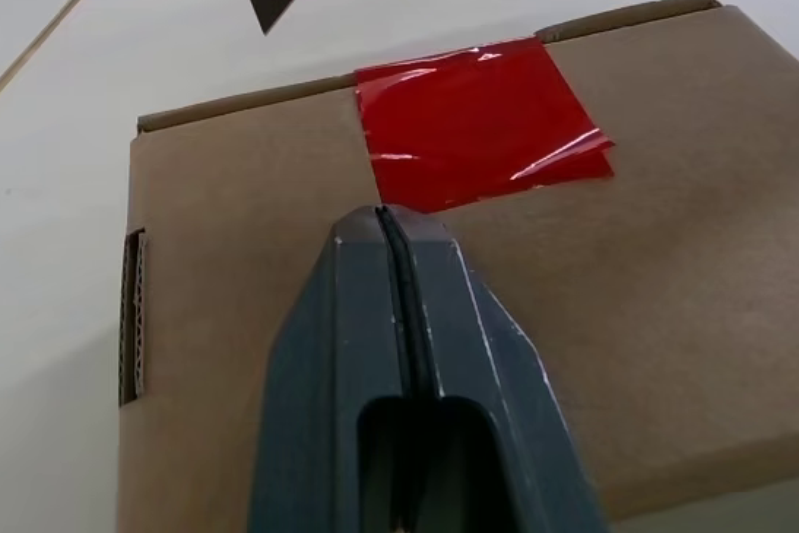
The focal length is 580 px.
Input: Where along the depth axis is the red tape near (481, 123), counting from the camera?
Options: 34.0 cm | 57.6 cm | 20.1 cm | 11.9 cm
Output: 11.9 cm
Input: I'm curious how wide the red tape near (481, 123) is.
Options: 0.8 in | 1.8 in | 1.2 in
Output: 1.8 in
